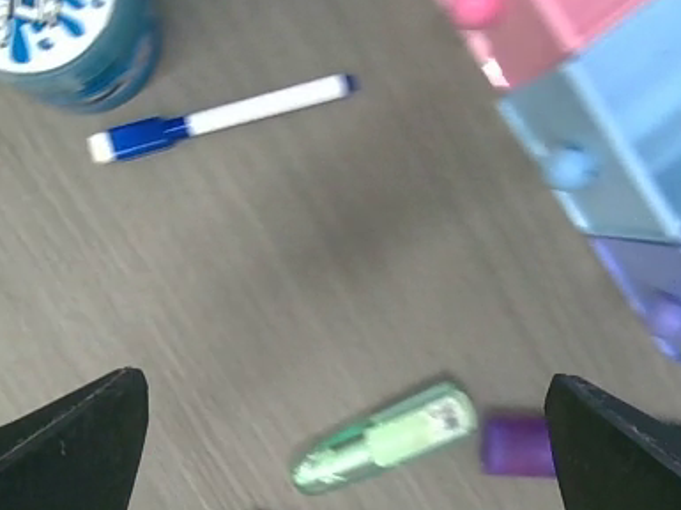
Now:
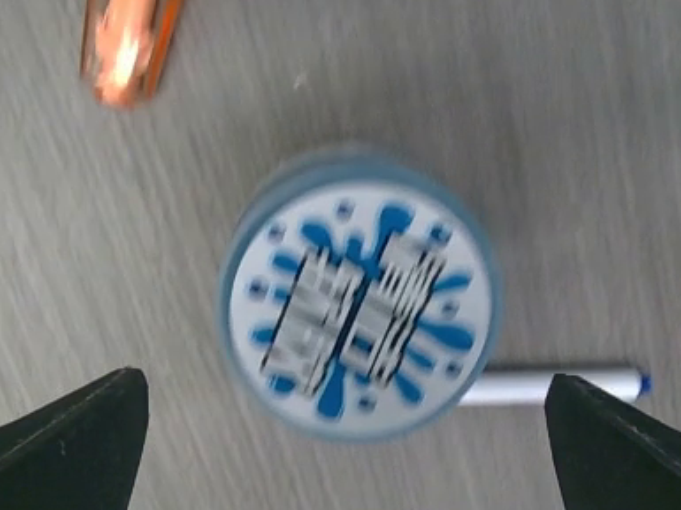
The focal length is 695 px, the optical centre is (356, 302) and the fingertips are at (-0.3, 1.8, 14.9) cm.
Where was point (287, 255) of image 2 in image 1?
out of view
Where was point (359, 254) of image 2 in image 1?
out of view
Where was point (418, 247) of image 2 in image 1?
out of view
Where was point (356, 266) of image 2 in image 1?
out of view
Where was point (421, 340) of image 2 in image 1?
out of view
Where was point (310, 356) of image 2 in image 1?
out of view
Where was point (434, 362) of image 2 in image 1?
[83, 2]
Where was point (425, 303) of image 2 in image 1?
out of view
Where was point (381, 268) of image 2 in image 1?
out of view
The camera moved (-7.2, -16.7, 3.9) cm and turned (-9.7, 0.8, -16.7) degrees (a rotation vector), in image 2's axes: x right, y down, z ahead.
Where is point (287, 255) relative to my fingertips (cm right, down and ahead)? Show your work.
Same point in image 1: out of view, so can't triangulate
Depth by eye ≈ 14.9 cm
Right of the camera = (x − centre x) × depth ÷ focal length = (287 − 356) × 14.9 ÷ 695 = -1.5 cm
Down from the camera = (y − centre y) × depth ÷ focal length = (255 − 302) × 14.9 ÷ 695 = -1.0 cm
From the fingertips = (right, down, depth) − fingertips = (-1.5, -1.0, 14.9) − (-0.3, 1.8, 14.9) = (-1.2, -2.8, 0.0) cm
Is that point where the fingertips would close? no
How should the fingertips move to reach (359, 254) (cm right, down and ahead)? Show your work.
Same point in image 1: out of view, so can't triangulate
Depth by eye ≈ 15.0 cm
Right of the camera = (x − centre x) × depth ÷ focal length = (359 − 356) × 15.0 ÷ 695 = 0.1 cm
Down from the camera = (y − centre y) × depth ÷ focal length = (254 − 302) × 15.0 ÷ 695 = -1.0 cm
From the fingertips = (right, down, depth) − fingertips = (0.1, -1.0, 15.0) − (-0.3, 1.8, 14.9) = (0.4, -2.8, 0.1) cm
Is that point where the fingertips would close? no
